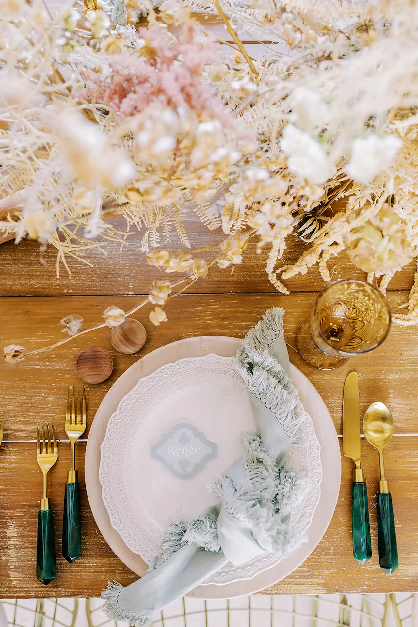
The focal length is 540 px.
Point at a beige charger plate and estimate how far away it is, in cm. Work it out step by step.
Position in the image: (310, 407)
Edge pixels: (101, 401), (329, 522)
Apparent size = sqrt((329 - 101)^2 + (522 - 401)^2) = 258 px
Actual size ≈ 31.3 cm
Distance = focal length * actual size / apparent size = 540 * 31.3 / 258 = 65.5 cm
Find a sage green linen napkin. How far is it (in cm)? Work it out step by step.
Position in the image: (235, 490)
Edge pixels: (150, 623), (282, 310)
Apparent size = sqrt((282 - 150)^2 + (623 - 310)^2) = 340 px
Actual size ≈ 38.2 cm
Distance = focal length * actual size / apparent size = 540 * 38.2 / 340 = 60.7 cm
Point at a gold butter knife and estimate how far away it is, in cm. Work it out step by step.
Position in the image: (358, 472)
Edge pixels: (348, 374), (363, 562)
Apparent size = sqrt((363 - 348)^2 + (562 - 374)^2) = 189 px
Actual size ≈ 23.2 cm
Distance = focal length * actual size / apparent size = 540 * 23.2 / 189 = 66.3 cm
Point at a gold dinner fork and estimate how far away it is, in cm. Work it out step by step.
Position in the image: (72, 478)
Edge pixels: (70, 562), (77, 387)
Apparent size = sqrt((77 - 70)^2 + (562 - 387)^2) = 175 px
Actual size ≈ 21.2 cm
Distance = focal length * actual size / apparent size = 540 * 21.2 / 175 = 65.4 cm
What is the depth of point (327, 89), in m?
0.38
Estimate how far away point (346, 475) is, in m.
0.68
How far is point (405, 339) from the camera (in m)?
0.71
